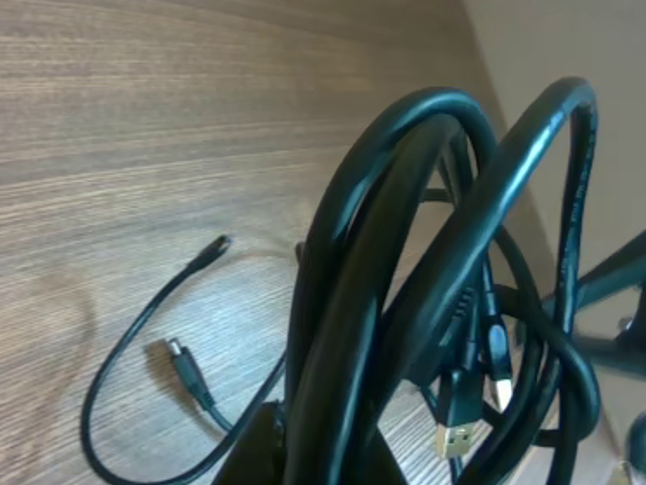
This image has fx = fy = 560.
- point 49,378 camera range: 31.2 centimeters
- point 329,385 camera distance: 7.3 centimeters
- point 155,215 observed depth: 38.3 centimeters
- z offset point 489,99 from point 161,381: 45.8 centimeters
- closest between point 26,87 and point 617,456: point 26,87
- point 49,378 distance from point 329,385: 29.0 centimeters
